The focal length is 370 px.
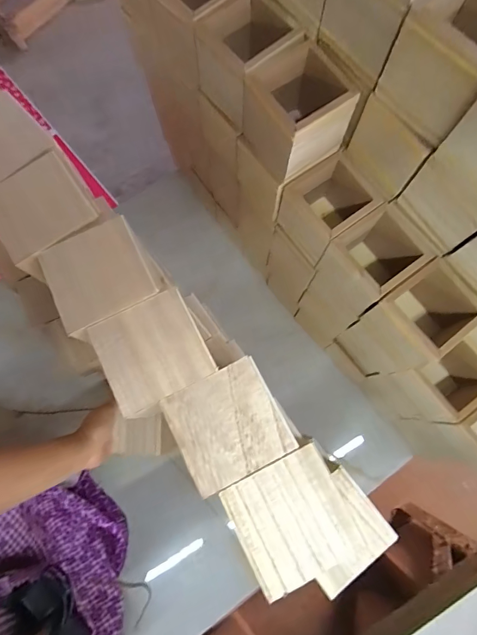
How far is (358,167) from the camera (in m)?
0.496

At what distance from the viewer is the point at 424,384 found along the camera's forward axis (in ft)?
1.688

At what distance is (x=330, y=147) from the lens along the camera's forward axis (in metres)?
0.454

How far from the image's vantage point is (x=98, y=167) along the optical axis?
141.2 cm

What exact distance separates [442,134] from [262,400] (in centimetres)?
30.0

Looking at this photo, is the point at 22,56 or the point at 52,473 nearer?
the point at 52,473

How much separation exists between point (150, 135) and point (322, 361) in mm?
1116

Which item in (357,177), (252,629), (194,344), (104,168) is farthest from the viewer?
(104,168)

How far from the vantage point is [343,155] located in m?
0.485

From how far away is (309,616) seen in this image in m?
1.122

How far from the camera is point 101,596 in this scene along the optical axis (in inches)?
26.14

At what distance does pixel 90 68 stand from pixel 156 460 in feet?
5.230

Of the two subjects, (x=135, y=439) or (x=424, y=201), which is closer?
(x=424, y=201)

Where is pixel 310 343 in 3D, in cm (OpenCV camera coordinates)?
(15.0, 5.4, 78.0)

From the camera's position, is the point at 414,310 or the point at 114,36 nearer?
the point at 414,310

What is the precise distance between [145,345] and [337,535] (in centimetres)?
22.0

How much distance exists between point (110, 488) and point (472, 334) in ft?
2.250

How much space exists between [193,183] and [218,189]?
7.0cm

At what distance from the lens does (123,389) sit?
32.0 centimetres

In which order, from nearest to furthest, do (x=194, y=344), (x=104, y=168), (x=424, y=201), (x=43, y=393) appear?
1. (x=194, y=344)
2. (x=424, y=201)
3. (x=43, y=393)
4. (x=104, y=168)

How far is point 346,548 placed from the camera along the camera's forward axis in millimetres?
291

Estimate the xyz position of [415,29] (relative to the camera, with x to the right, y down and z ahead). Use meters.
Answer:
(0.150, -0.243, 0.317)

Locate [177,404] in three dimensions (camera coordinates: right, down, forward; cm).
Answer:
(-5.2, 7.4, 31.7)
